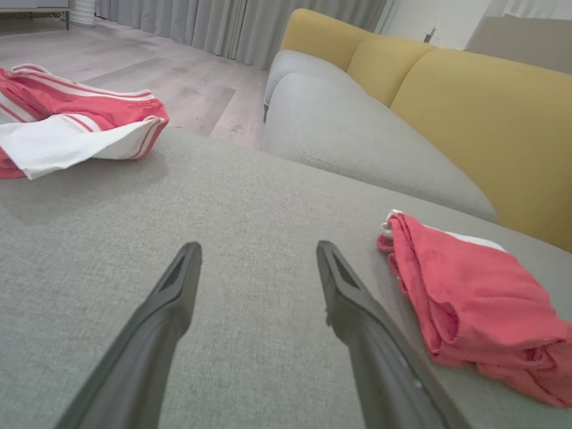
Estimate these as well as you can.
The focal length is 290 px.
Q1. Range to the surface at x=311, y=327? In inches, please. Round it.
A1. 8 in.

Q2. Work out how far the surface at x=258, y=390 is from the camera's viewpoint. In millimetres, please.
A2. 167 mm.

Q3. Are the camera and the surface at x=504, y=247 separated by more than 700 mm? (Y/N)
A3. N.

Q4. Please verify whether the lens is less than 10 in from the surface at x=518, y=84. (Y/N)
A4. N.

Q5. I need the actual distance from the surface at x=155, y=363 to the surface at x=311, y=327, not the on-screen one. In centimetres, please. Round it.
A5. 16 cm.

